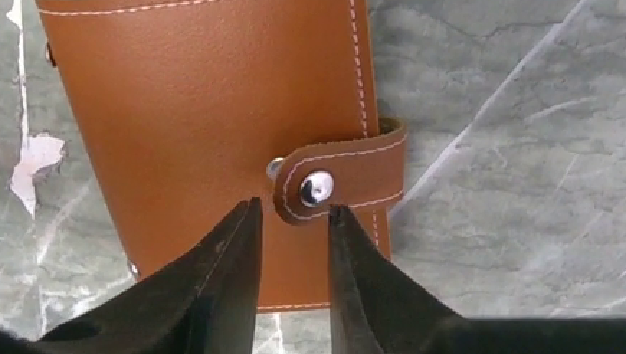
- depth of the surface at (94, 289) relative to the surface at (186, 288), how much more
A) 18.7 centimetres
B) 12.5 centimetres
C) 8.3 centimetres
D) 5.6 centimetres
- B
- depth of the surface at (330, 350) relative to the card holder at pixel (212, 133), how much more
A) 7.6 centimetres
B) 4.0 centimetres
- A
- depth of the surface at (156, 210) relative to the surface at (264, 16), how much more
A) 3.4 centimetres
B) 1.9 centimetres
C) 0.6 centimetres
D) 1.0 centimetres
- A
- Is the separation between the surface at (524, 5) and the camera under 30 centimetres?
A) No
B) Yes
- B
- Is distance camera to the surface at (279, 92) smaller than 10 centimetres?
A) No
B) Yes
- A
